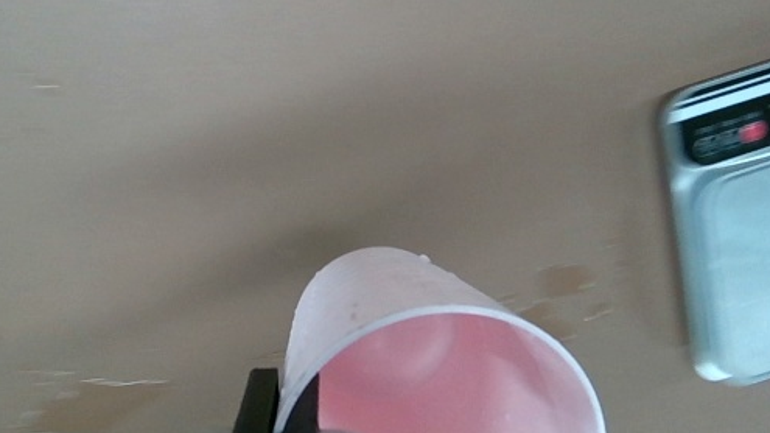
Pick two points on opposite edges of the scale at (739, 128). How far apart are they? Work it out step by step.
Actual size ≈ 20.0 cm
Opposite edges: (737, 72), (737, 383)
Apparent size = 383 − 72 = 311 px
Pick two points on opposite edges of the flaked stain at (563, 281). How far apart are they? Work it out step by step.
Actual size ≈ 3.8 cm
Opposite edges: (540, 281), (595, 281)
Apparent size = 595 − 540 = 55 px
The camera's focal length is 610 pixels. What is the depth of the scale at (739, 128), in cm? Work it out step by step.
Distance = focal length × actual size / apparent size = 610 × 20.0 / 311 = 39.2 cm
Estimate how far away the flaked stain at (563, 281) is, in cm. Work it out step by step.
Distance = focal length × actual size / apparent size = 610 × 3.8 / 55 = 42.1 cm
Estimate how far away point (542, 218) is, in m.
0.381
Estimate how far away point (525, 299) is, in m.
0.393
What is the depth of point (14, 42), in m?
0.319
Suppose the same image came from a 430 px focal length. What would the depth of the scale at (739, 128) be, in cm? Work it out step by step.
Distance = focal length × actual size / apparent size = 430 × 20.0 / 311 = 27.7 cm
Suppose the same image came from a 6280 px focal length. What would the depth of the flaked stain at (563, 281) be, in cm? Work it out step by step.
Distance = focal length × actual size / apparent size = 6280 × 3.8 / 55 = 433.9 cm
